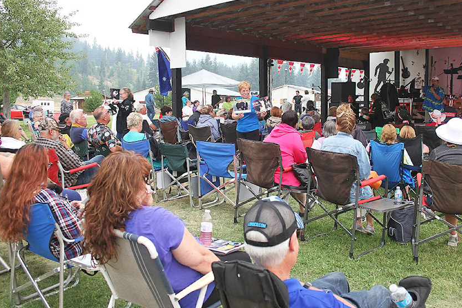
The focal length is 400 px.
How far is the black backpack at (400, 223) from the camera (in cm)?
363.1
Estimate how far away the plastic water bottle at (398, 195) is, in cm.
373.2
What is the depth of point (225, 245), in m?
2.307
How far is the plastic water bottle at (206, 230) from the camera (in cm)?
239.3
